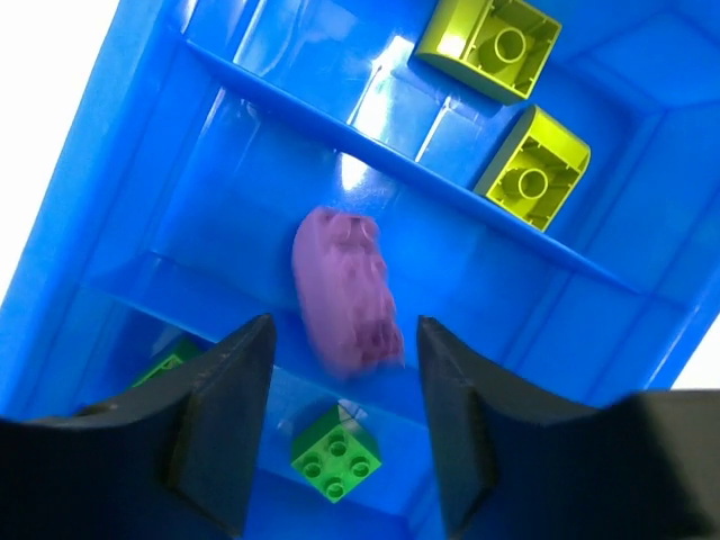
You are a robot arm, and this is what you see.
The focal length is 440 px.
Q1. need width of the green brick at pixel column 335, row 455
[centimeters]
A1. approx. 3.5 centimeters

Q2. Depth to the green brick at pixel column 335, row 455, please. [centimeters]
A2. approx. 20.5 centimeters

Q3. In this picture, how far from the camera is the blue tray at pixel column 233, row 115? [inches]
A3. approx. 7.3 inches

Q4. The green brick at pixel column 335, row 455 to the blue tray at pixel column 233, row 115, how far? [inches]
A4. approx. 6.2 inches

